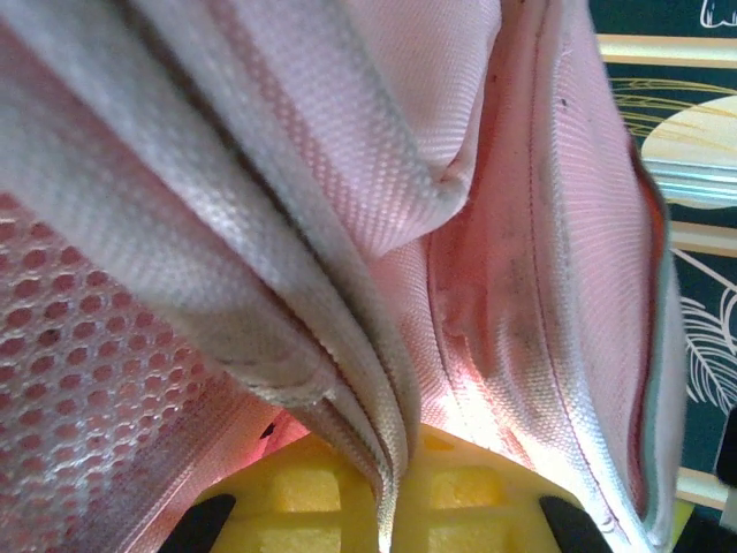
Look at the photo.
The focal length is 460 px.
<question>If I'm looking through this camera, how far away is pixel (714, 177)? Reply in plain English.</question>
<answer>The distance from the camera to pixel (714, 177) is 0.661 m.</answer>
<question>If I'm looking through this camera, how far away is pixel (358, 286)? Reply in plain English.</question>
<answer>The distance from the camera to pixel (358, 286) is 0.068 m.</answer>
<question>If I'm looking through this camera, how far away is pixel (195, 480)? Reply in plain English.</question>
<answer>The distance from the camera to pixel (195, 480) is 0.081 m.</answer>
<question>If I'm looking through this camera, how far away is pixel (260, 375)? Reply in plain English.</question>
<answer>The distance from the camera to pixel (260, 375) is 0.065 m.</answer>
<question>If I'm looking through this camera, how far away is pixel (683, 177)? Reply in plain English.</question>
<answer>The distance from the camera to pixel (683, 177) is 0.673 m.</answer>
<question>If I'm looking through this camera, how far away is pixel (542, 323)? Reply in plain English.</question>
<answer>The distance from the camera to pixel (542, 323) is 0.098 m.</answer>
